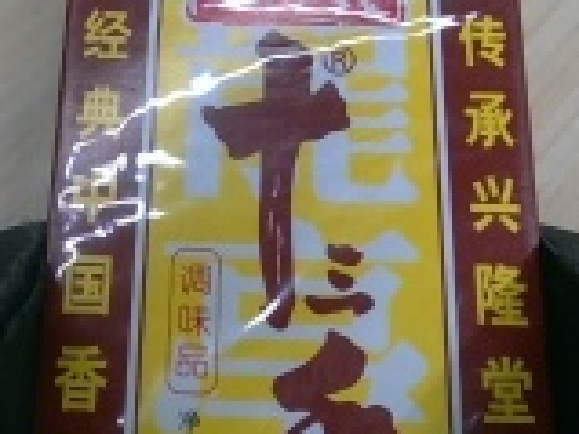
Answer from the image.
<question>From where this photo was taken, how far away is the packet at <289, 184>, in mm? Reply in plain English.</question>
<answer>The packet at <289, 184> has a depth from the camera of 88 mm.</answer>
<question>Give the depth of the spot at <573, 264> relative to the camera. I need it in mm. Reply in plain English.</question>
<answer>From the lens, the spot at <573, 264> is about 84 mm away.</answer>
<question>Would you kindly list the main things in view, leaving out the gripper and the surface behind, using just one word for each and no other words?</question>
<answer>Box</answer>
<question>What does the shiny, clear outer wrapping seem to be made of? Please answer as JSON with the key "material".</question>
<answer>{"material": "plastic"}</answer>
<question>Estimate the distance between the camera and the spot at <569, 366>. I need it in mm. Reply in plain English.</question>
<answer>Seen from the camera, the spot at <569, 366> lies at a depth of 85 mm.</answer>
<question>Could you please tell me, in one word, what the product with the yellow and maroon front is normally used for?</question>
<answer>Seasoning</answer>
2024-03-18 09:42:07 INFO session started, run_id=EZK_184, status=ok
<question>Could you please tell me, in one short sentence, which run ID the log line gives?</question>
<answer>The run ID is EZK_184.</answer>
